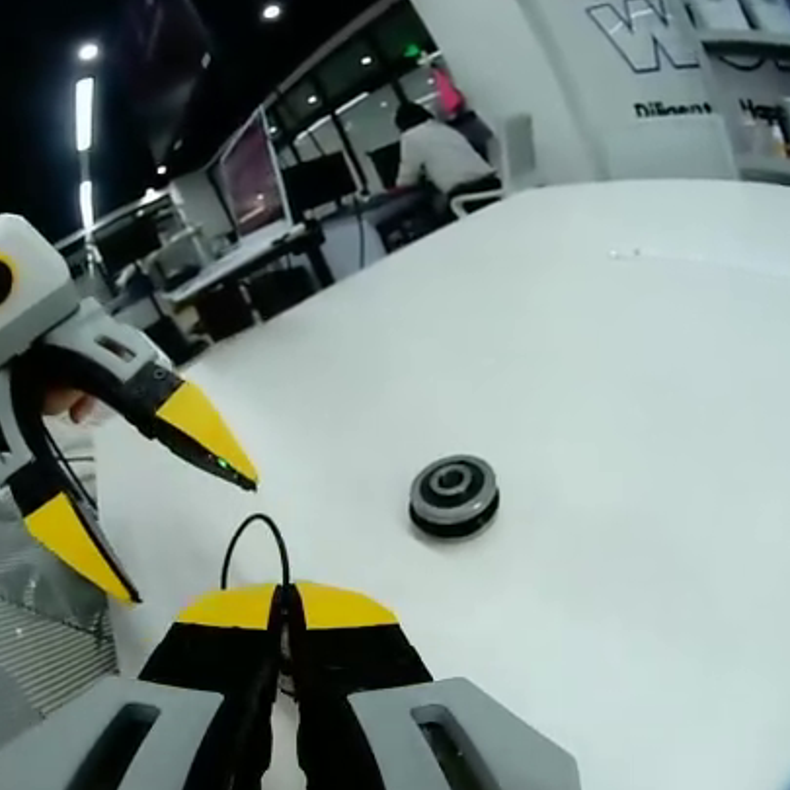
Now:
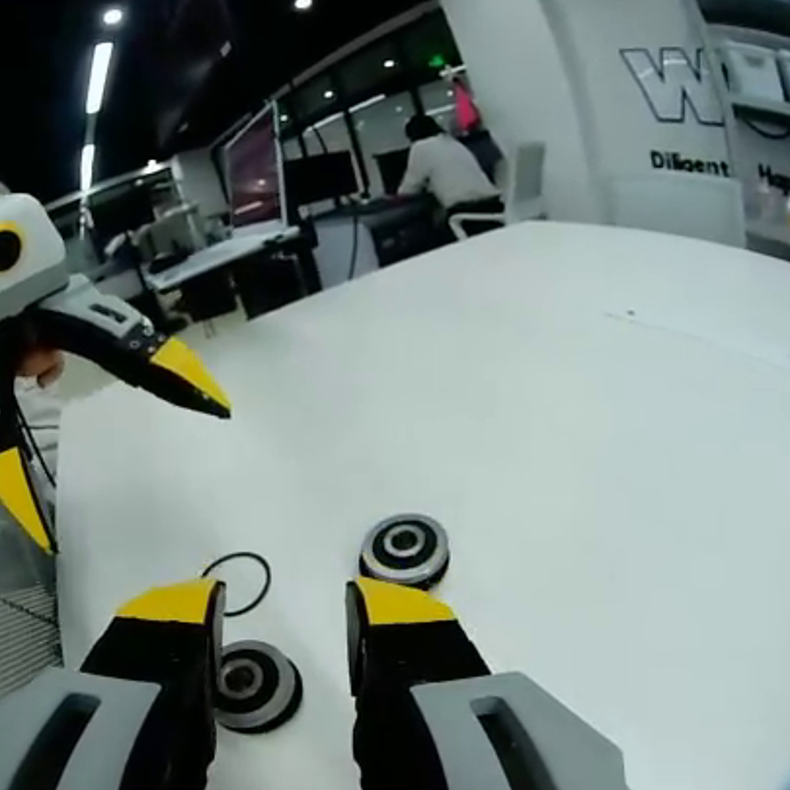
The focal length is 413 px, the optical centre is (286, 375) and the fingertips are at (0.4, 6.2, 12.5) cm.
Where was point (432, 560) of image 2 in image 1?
[481, 495]
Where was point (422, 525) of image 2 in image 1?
[467, 464]
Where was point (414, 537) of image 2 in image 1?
[460, 475]
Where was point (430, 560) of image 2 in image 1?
[479, 495]
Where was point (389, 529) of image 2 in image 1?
[434, 472]
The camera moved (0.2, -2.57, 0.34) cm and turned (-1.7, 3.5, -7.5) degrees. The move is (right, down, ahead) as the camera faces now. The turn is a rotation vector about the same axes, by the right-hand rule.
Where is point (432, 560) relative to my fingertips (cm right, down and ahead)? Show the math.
Match in image 1: (481, 495)
Lens distortion: too large to triangulate
Depth ≈ 16.3 cm
Right of the camera ≈ 6.5 cm
Down from the camera ≈ 8.3 cm
From the fingertips = (right, down, depth) - fingertips = (6.5, 8.3, 16.3) - (0.4, 6.2, 12.5) = (6.1, 2.1, 3.8) cm
Between the fingers? no
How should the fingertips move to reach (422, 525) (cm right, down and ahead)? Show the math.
Match in image 1: (467, 464)
Lens distortion: too large to triangulate
Depth ≈ 18.2 cm
Right of the camera ≈ 6.6 cm
Down from the camera ≈ 7.2 cm
From the fingertips = (right, down, depth) - fingertips = (6.6, 7.2, 18.2) - (0.4, 6.2, 12.5) = (6.2, 1.0, 5.7) cm
Between the fingers? no
